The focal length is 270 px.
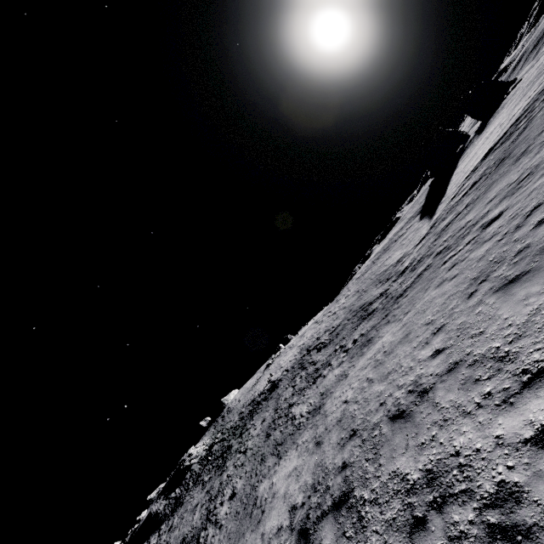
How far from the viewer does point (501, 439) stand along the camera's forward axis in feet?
12.5

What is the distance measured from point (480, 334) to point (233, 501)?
64.9 ft

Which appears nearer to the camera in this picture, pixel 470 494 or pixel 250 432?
pixel 470 494

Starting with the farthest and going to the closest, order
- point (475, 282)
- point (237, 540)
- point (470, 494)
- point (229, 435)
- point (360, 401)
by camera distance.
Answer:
1. point (229, 435)
2. point (237, 540)
3. point (360, 401)
4. point (475, 282)
5. point (470, 494)

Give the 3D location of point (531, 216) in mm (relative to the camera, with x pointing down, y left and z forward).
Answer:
(-1505, -7018, 7352)

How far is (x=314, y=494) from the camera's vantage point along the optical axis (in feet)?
27.2

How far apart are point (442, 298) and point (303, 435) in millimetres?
10602

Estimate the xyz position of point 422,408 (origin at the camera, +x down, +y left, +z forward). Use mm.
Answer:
(3041, -3363, 6062)

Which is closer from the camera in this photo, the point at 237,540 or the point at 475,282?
the point at 475,282

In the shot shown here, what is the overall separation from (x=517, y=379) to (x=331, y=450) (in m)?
6.91

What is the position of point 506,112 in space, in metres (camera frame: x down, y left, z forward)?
(-13.67, -20.08, 23.33)

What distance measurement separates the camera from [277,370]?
43.8 meters

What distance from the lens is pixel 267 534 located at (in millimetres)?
9719

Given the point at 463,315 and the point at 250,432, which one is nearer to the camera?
the point at 463,315

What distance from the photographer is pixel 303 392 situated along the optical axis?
21.7 metres

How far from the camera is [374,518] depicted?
5062mm

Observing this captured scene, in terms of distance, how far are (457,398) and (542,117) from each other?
14684 millimetres

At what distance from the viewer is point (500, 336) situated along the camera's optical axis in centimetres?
536

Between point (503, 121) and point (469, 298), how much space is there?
23.3 m

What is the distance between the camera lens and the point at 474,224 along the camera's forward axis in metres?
11.5

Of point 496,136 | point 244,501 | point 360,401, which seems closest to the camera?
point 360,401

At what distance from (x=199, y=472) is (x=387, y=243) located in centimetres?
4285

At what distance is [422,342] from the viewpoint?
8.41 metres
